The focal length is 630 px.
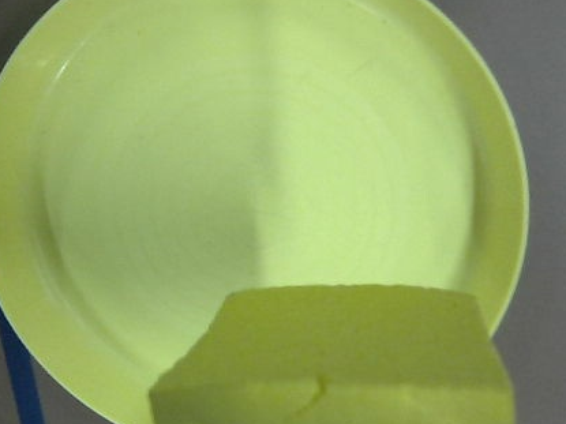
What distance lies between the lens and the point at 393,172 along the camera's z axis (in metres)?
0.238

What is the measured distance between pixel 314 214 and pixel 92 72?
0.319ft

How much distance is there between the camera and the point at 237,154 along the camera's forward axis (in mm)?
236

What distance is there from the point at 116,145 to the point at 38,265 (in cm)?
5.8

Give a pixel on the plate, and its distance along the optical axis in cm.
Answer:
(251, 177), 23.9 cm

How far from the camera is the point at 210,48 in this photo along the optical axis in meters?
0.223

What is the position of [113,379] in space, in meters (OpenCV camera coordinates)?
(-0.069, 0.068, 0.261)

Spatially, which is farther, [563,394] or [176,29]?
[563,394]

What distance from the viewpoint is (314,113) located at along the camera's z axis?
0.231m

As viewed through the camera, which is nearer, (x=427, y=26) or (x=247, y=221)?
(x=427, y=26)

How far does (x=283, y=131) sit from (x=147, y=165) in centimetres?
5.2

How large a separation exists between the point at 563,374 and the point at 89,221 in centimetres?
20.8

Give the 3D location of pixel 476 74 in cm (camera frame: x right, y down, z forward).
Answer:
(6.9, -4.9, 22.0)

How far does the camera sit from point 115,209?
244 millimetres

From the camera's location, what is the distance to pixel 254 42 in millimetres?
222

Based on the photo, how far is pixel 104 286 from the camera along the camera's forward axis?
0.838 ft

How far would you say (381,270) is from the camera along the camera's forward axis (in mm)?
251
